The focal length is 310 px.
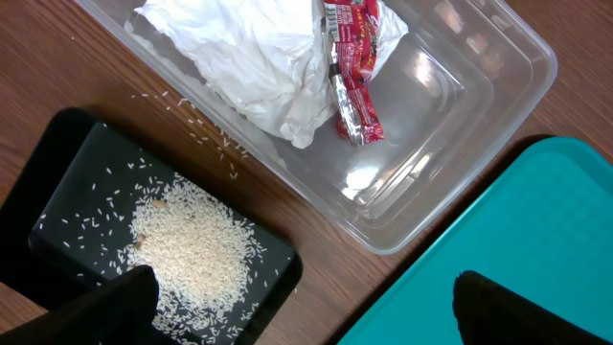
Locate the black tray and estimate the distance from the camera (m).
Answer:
[68, 172], 0.321 m

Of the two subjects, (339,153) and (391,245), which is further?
(339,153)

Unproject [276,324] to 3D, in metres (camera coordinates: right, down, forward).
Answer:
(-0.034, 0.165, 0.339)

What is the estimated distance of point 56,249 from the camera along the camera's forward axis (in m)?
0.330

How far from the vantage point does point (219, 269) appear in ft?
1.077

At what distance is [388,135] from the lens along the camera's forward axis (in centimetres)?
31.3

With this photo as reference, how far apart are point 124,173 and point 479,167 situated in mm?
326

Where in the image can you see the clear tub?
[450, 125]

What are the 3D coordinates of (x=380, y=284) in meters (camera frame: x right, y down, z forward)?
(0.078, 0.118, 0.332)

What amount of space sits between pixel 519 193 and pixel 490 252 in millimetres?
68

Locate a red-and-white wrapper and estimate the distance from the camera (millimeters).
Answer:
(354, 77), 268 millimeters

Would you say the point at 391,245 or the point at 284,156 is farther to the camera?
the point at 284,156

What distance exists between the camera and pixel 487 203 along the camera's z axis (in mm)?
321

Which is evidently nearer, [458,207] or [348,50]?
[348,50]

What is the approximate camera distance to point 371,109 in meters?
0.277

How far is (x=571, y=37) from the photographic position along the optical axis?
0.999ft

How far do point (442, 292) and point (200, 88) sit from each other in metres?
0.325

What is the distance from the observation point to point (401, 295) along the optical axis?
0.332 metres

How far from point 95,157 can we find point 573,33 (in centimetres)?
49.7

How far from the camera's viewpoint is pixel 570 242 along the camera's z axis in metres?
0.324
